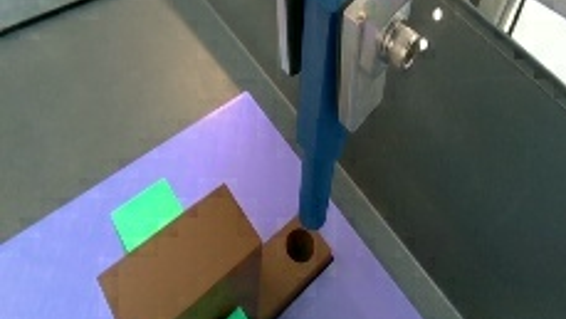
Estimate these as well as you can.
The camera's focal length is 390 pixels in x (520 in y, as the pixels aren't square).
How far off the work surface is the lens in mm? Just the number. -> 281
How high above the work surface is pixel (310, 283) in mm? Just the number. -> 53
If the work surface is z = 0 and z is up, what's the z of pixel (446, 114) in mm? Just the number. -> 88
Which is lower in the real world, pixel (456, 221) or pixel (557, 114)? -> pixel (456, 221)
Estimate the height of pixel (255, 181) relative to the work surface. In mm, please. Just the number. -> 53
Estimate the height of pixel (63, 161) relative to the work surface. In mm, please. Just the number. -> 0
